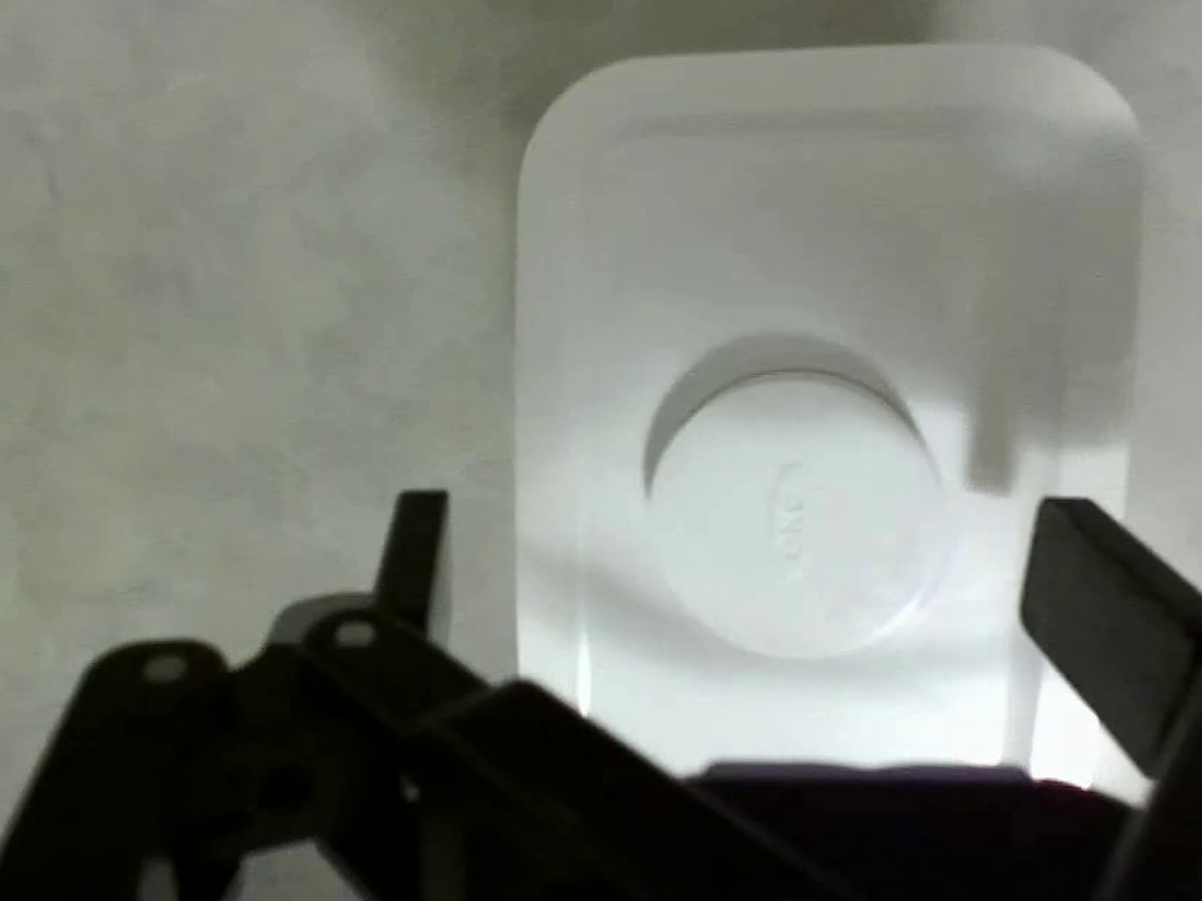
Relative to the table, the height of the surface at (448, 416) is 0.00 meters.
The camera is 0.36 meters above the table.
